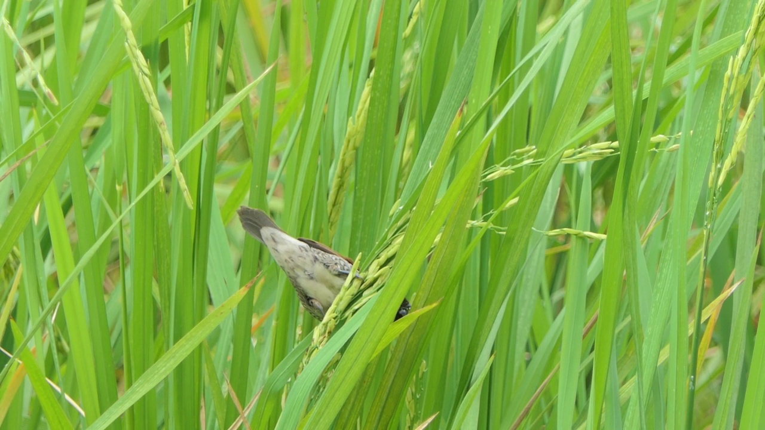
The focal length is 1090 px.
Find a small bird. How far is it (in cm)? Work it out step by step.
Position in the image: (303, 263)
Endpoints: (236, 212), (397, 319)
Apparent size = √((397 - 236)² + (319 - 212)²) = 193 px
Actual size ≈ 10.5 cm
Distance = focal length · actual size / apparent size = 1090 · 10.5 / 193 = 59.3 cm
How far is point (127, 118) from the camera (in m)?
0.567
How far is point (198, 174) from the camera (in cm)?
54.6
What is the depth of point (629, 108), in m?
0.471
